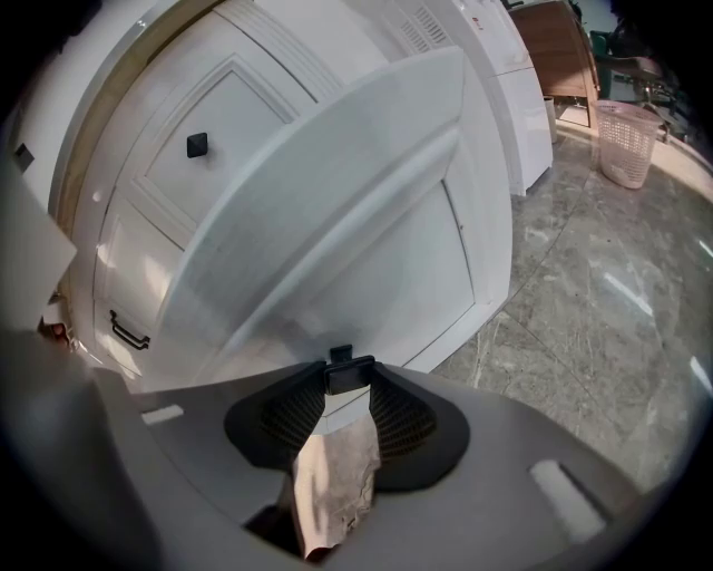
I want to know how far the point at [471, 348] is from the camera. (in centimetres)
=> The point at [471, 348] is at a depth of 31.8 cm.
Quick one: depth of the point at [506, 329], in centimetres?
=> Along the camera's viewing axis, the point at [506, 329] is 29.5 cm out.
